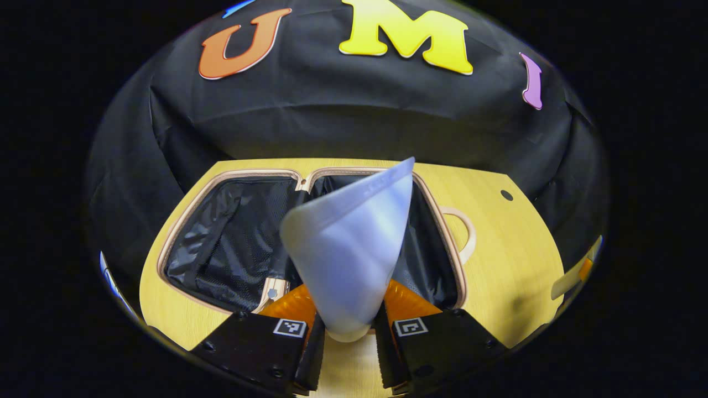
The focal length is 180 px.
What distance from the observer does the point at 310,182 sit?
0.291 m

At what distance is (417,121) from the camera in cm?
36.9

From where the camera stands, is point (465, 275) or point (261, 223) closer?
point (465, 275)

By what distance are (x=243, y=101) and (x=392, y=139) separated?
15.85 inches

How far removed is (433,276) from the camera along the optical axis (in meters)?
0.195

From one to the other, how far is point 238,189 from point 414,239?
1.094 ft

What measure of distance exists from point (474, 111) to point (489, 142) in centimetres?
13.4

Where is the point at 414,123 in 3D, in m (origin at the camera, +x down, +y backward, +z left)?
(-0.216, -0.373, -0.149)

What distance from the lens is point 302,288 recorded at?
10.6 cm

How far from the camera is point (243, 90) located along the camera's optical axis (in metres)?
0.286

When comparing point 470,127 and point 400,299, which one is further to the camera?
point 470,127

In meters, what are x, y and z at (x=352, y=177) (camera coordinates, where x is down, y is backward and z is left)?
(-0.050, -0.330, 0.002)

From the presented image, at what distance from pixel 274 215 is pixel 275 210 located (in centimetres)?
1.0

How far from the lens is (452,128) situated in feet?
1.221

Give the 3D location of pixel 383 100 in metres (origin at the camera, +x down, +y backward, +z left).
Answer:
(-0.258, -0.334, -0.069)

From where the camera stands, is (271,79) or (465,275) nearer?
(465,275)

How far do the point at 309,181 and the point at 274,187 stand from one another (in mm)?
72

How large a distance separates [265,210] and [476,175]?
57.7 cm

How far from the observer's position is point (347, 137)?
41.0cm

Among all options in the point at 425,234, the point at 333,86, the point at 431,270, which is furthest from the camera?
the point at 333,86

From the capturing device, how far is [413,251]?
0.239 m

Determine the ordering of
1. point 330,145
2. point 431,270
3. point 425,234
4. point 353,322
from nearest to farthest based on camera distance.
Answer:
point 353,322, point 431,270, point 425,234, point 330,145

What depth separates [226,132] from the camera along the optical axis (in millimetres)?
366
